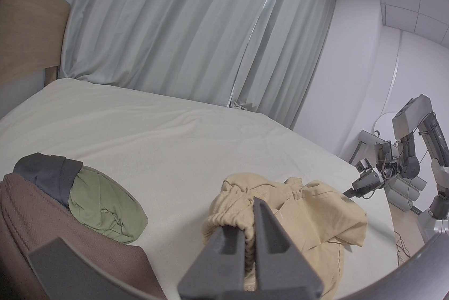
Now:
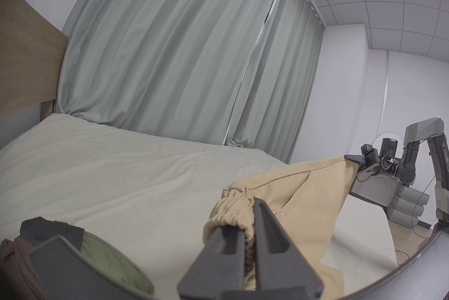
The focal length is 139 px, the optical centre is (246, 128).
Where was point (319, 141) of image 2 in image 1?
[323, 112]
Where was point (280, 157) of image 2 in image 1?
[285, 122]
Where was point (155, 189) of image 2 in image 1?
[160, 133]
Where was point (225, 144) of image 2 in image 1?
[229, 106]
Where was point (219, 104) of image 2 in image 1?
[224, 64]
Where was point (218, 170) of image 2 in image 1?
[222, 125]
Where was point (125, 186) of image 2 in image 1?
[130, 130]
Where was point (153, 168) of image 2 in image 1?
[158, 117]
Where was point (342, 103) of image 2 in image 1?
[349, 75]
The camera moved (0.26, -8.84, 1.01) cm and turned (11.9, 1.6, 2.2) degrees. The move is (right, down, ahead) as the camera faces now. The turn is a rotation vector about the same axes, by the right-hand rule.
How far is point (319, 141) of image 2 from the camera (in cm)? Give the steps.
In image 1: (323, 112)
Lens distortion: too large to triangulate
Estimated depth ~ 203.3 cm
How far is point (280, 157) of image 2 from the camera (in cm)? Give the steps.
In image 1: (285, 122)
Lens distortion: small
Corrected for the turn = (285, 122) rotated by (-11.9, -1.6, -2.2) degrees = (282, 150)
Shift in y = 150 - 157 = -7 px, too small to triangulate
Estimated depth ~ 205.7 cm
